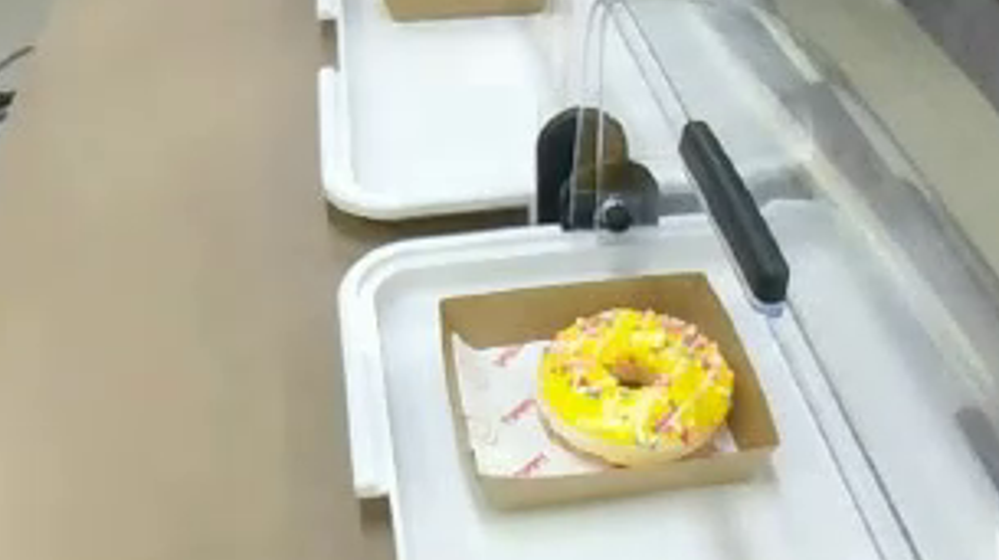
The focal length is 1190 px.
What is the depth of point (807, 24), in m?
2.780
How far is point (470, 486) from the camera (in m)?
0.549
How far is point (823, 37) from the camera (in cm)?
273.0
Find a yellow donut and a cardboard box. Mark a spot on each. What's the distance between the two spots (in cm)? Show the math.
Yellow donut: at (637, 388), depth: about 57.1 cm
Cardboard box: at (542, 312), depth: about 61.7 cm
Gap across the image: about 5.9 cm
Depth gap = 61.7 - 57.1 = 4.6 cm
Distance = sqrt(gap across the image^2 + depth gap^2) = sqrt(5.9^2 + 4.6^2) = 7.5 cm
